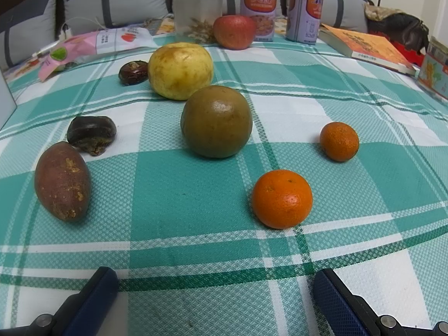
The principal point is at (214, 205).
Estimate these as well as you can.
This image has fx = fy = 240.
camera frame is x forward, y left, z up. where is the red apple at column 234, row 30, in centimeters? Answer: (27.9, -3.1, 25.0)
